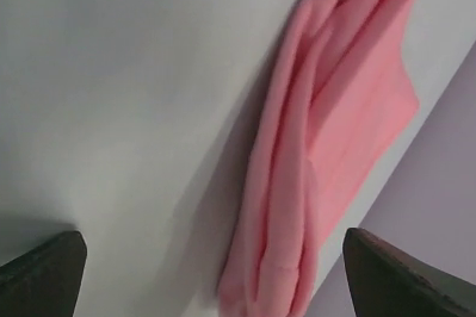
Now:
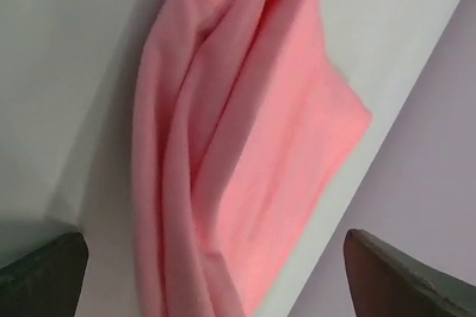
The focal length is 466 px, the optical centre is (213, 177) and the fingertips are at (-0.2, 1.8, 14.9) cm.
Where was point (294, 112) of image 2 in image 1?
[376, 78]
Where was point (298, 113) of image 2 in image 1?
[378, 80]
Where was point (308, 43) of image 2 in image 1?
[402, 25]
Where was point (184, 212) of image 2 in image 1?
[302, 119]
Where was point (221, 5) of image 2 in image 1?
out of view
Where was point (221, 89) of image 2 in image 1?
[343, 44]
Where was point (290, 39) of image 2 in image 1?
[396, 18]
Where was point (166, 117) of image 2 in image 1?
[303, 53]
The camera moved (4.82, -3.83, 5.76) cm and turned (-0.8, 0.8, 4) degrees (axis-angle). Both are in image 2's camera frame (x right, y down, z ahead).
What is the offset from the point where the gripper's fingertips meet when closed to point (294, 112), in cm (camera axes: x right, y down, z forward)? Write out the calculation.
In image 1: (376, 78)
Lens distortion: small
Corrected for the turn = (376, 78) rotated by (0.8, -0.8, -4) degrees = (362, 61)
Parallax in x = 362 - 294 = 68 px
Pixels from centre = 362 - 213 = 149 px
Depth = (focal length · move right - pixels from centre · move ahead) / parallax = (466 · 4.82 - 149 · 5.76) / 68 = (2246.12 - 858.24) / 68 = 1387.88 / 68 = 20.4 cm
Right of the camera = (x - centre x) · depth / focal length = (294 - 213) · 20.4 / 466 = 3.5 cm
Down from the camera = (y - centre y) · depth / focal length = (112 - 177) · 20.4 / 466 = -2.8 cm
From the fingertips = (right, down, depth) - fingertips = (3.5, -2.8, 20.4) - (-0.2, 1.8, 14.9) = (3.7, -4.6, 5.5) cm
Between the fingers? no
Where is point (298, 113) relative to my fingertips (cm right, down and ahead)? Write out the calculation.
In image 1: (378, 80)
Lens distortion: small
Corrected for the turn = (378, 80) rotated by (0.8, -0.8, -4) degrees = (364, 63)
Parallax in x = 364 - 298 = 66 px
Pixels from centre = 364 - 213 = 151 px
Depth = (focal length · move right - pixels from centre · move ahead) / parallax = (466 · 4.82 - 151 · 5.76) / 66 = (2246.12 - 869.76) / 66 = 1376.36 / 66 = 20.9 cm
Right of the camera = (x - centre x) · depth / focal length = (298 - 213) · 20.9 / 466 = 3.8 cm
Down from the camera = (y - centre y) · depth / focal length = (113 - 177) · 20.9 / 466 = -2.9 cm
From the fingertips = (right, down, depth) - fingertips = (3.8, -2.9, 20.9) - (-0.2, 1.8, 14.9) = (4.0, -4.7, 6.0) cm
Between the fingers? no
